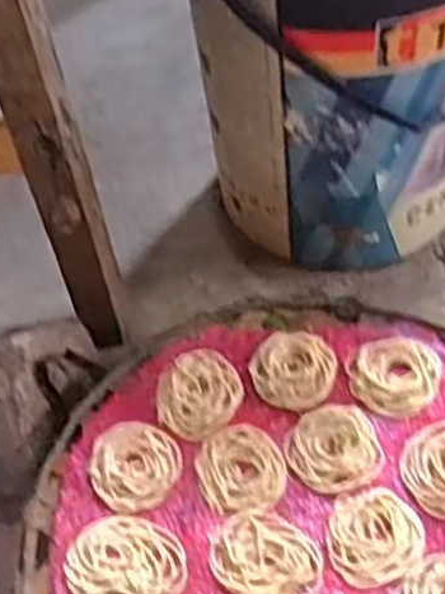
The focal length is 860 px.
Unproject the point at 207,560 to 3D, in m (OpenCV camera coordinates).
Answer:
(-0.010, 0.183, 0.591)

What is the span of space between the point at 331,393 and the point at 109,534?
0.671 feet

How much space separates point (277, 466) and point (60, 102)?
32.8cm

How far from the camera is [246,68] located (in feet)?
2.508

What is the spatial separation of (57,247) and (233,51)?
0.761 ft

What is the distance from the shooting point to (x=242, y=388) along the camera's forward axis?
0.697 m

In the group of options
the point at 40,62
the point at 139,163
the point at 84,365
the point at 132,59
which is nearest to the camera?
the point at 40,62

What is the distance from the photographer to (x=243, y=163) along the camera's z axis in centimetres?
86.4

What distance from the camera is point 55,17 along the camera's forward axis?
1.267 metres

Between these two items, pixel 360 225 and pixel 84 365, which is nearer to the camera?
pixel 84 365

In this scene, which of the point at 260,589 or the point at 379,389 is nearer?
the point at 260,589

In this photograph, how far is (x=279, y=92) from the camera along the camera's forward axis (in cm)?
75.6

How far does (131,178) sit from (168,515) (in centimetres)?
52.3

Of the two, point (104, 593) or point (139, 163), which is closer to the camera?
point (104, 593)

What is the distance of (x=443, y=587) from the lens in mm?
556

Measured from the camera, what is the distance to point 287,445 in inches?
25.78

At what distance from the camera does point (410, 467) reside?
63.0cm

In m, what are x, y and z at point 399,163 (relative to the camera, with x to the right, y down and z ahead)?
(0.164, -0.123, 0.803)

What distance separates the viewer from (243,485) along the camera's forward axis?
0.632 meters

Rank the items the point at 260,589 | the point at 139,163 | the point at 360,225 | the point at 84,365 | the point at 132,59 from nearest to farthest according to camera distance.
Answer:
the point at 260,589, the point at 84,365, the point at 360,225, the point at 139,163, the point at 132,59

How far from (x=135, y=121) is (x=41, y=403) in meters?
0.504

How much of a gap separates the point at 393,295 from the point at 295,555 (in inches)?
15.09

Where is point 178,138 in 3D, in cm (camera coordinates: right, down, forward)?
(-5.4, -19.5, 108.0)
